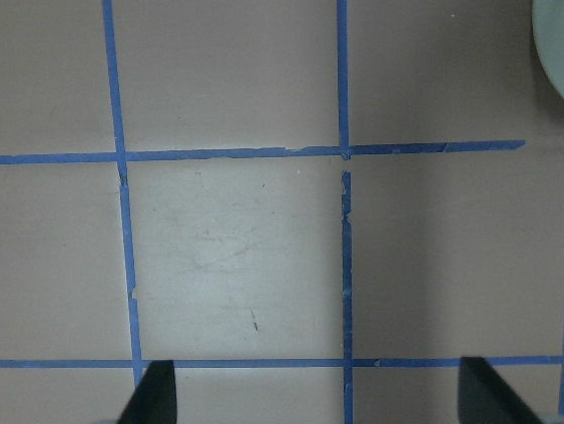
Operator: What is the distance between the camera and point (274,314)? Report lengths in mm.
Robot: 524mm.
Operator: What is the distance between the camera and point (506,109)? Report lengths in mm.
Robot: 477mm.
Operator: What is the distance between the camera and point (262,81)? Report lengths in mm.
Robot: 482mm.
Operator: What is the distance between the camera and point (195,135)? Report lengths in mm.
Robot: 494mm.
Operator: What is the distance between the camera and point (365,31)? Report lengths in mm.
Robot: 469mm.
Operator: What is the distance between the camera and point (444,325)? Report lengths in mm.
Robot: 520mm.
